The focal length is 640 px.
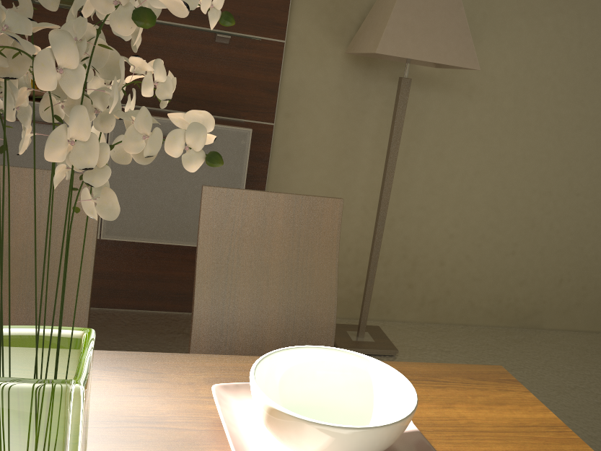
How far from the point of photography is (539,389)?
309 centimetres

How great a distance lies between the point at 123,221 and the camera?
2.86 meters

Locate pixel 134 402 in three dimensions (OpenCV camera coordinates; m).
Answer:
(-0.25, 0.27, 0.97)

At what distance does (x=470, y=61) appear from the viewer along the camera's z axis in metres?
2.82

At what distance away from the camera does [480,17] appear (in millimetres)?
3346

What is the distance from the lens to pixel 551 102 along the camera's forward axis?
140 inches

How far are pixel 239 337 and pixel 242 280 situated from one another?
0.14 meters

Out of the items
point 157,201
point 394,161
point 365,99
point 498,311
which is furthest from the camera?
point 498,311

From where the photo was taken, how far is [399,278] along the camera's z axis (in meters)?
3.64

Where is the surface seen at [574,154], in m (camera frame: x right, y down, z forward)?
(1.58, -0.41, 3.67)

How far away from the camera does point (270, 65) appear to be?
315 cm

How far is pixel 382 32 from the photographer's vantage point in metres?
2.75

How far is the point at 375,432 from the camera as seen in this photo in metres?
0.78

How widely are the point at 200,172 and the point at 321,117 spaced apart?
0.78 metres

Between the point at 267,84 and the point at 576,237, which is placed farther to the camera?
the point at 576,237

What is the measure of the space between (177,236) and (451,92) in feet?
5.39

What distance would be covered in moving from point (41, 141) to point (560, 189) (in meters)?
2.79

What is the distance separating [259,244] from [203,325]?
0.77ft

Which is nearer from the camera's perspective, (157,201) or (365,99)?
(157,201)

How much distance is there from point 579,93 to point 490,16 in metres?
0.71

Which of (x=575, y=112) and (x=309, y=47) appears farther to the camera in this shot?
(x=575, y=112)

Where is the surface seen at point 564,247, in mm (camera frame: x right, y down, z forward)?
(1584, 134, 3811)

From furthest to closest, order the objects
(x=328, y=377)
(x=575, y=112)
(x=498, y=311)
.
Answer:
1. (x=498, y=311)
2. (x=575, y=112)
3. (x=328, y=377)
